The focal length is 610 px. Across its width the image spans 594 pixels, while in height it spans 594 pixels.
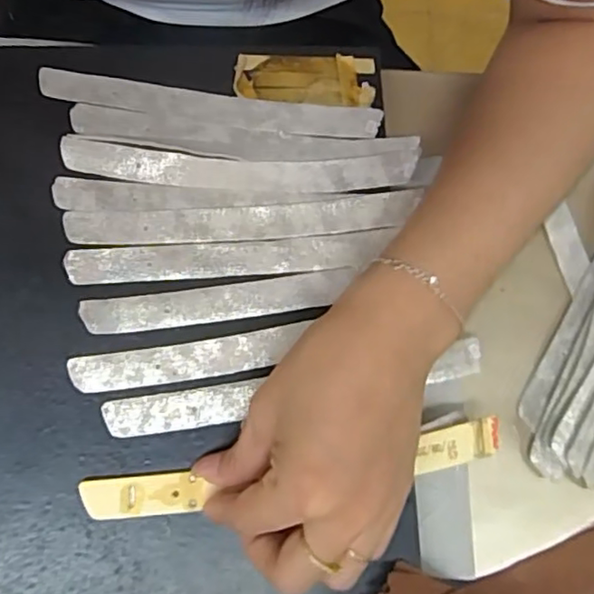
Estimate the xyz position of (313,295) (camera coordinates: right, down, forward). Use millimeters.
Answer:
(8, -2, 331)

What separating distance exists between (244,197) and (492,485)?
7.97 inches

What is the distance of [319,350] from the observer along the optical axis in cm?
26.2

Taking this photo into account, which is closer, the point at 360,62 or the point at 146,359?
the point at 146,359

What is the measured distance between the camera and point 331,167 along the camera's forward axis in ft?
1.086

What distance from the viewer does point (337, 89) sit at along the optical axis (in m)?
0.354

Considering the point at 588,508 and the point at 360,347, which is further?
the point at 588,508

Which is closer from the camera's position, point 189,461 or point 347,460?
point 347,460

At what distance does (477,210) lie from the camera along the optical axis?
0.280m

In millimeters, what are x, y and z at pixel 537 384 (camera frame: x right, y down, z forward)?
(132, 46, 362)

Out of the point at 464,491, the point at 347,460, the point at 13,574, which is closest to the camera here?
the point at 347,460

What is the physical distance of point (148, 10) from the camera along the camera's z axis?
35.7 cm

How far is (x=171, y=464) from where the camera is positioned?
1.027ft

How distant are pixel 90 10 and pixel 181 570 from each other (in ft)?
1.054

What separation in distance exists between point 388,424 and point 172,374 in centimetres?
11.5

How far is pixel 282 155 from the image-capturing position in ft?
1.088

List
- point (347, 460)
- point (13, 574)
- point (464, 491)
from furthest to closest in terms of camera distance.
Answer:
point (464, 491) → point (13, 574) → point (347, 460)

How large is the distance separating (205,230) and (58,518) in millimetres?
160

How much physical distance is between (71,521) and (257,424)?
110mm

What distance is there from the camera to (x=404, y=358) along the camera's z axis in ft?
0.878

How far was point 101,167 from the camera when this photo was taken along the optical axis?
0.325m

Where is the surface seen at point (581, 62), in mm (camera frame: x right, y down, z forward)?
(135, -112, 292)

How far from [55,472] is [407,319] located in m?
0.186
